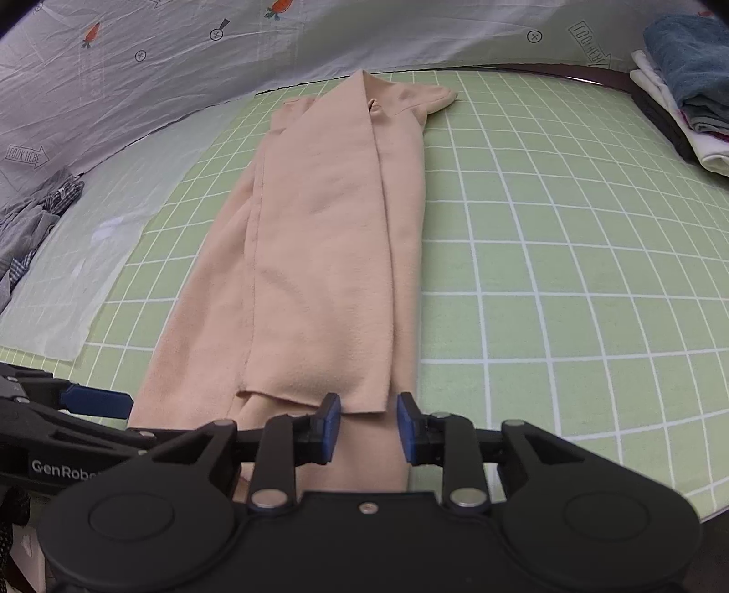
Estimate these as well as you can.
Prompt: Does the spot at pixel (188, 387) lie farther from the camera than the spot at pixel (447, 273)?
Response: no

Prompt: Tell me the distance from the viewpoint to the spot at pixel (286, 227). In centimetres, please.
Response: 23.8

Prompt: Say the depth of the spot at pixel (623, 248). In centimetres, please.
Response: 21.1

